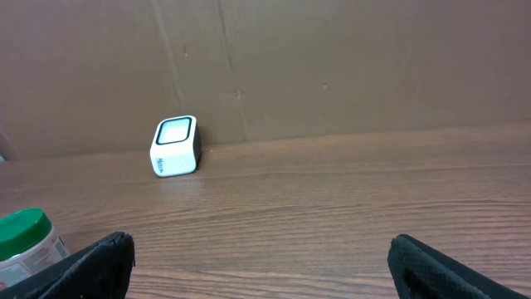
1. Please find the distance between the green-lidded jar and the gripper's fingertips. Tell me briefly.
Distance from the fingertips to the green-lidded jar: 36.4 cm.
